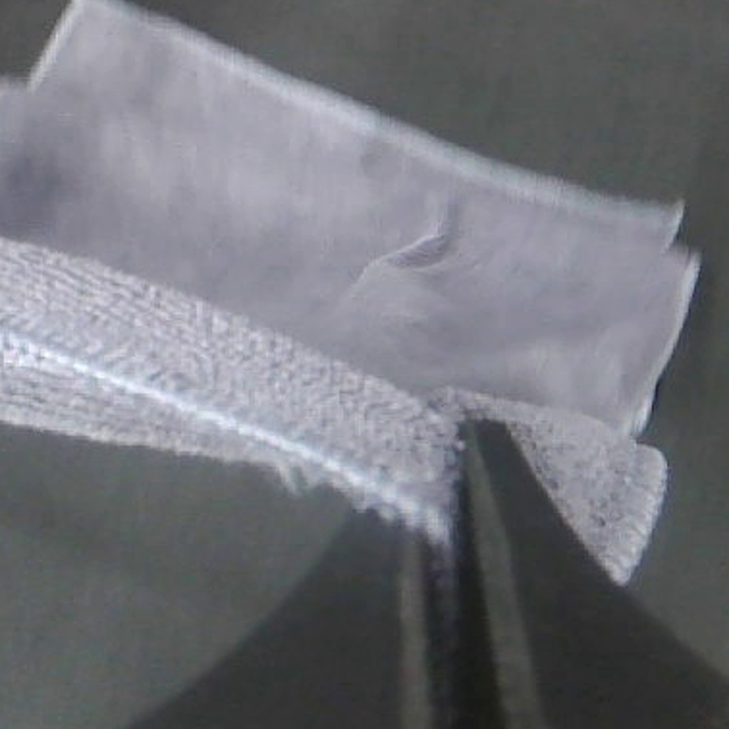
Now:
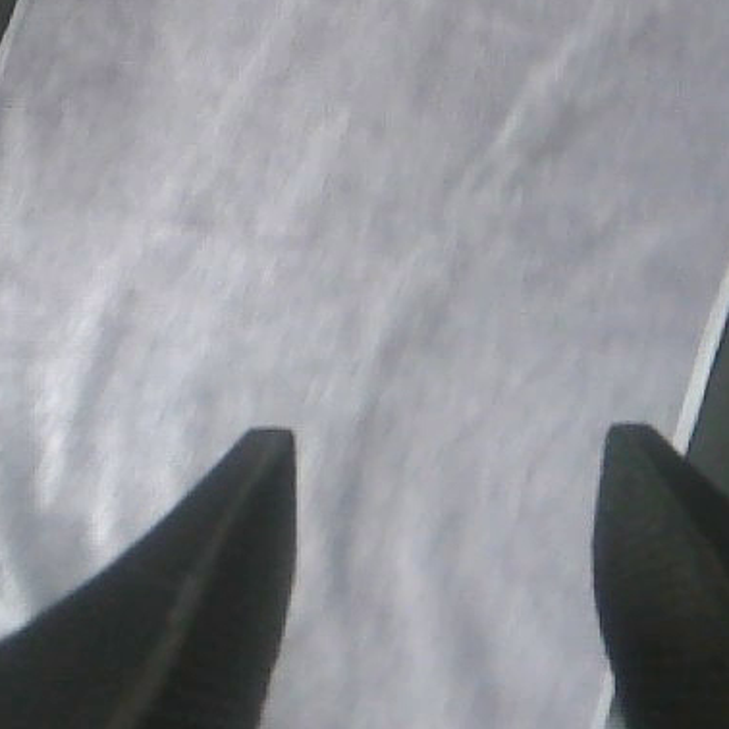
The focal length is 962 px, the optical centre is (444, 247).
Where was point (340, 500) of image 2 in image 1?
out of view
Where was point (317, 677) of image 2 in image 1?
out of view
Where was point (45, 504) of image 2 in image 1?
out of view
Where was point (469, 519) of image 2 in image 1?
out of view
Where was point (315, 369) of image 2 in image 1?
out of view
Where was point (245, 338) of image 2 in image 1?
out of view
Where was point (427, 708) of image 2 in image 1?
out of view
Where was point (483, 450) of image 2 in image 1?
out of view
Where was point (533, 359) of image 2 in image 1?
out of view
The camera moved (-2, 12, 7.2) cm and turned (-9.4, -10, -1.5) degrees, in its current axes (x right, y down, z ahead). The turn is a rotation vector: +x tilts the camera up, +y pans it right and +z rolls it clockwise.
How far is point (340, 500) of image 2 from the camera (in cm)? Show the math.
In image 1: out of view, so can't triangulate
Estimated depth ≈ 36.5 cm
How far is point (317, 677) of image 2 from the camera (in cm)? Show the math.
In image 1: out of view, so can't triangulate
Estimated depth ≈ 36.3 cm
